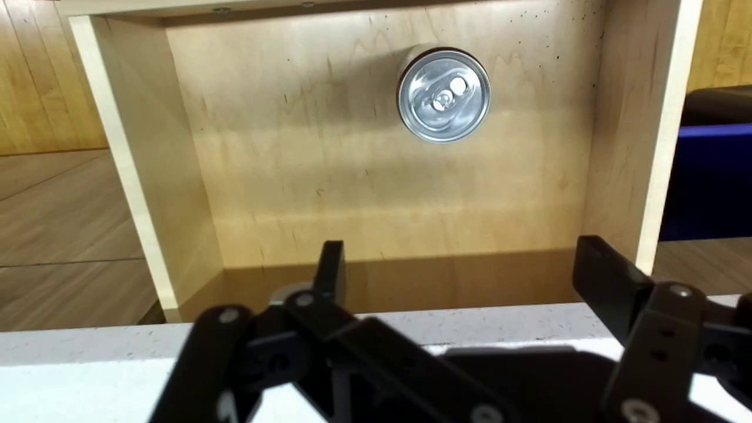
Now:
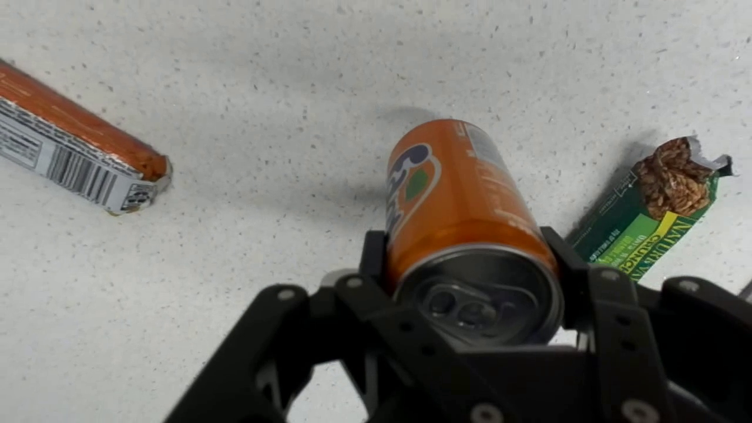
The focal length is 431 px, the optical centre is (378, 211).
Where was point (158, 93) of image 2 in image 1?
out of view
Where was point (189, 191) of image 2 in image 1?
out of view
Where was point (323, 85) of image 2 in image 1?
out of view
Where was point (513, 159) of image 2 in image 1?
out of view
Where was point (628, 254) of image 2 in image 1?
out of view
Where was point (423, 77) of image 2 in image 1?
out of view
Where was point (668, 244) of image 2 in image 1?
out of view
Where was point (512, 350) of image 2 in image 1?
on the gripper
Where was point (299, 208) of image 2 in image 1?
out of view
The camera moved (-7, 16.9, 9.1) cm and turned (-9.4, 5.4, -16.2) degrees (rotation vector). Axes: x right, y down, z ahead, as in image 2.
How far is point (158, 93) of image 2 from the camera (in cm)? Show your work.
Match in image 1: out of view, so can't triangulate
Depth by eye ≈ 23.0 cm
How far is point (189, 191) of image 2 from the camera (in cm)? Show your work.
Match in image 1: out of view, so can't triangulate
Depth by eye ≈ 25.7 cm
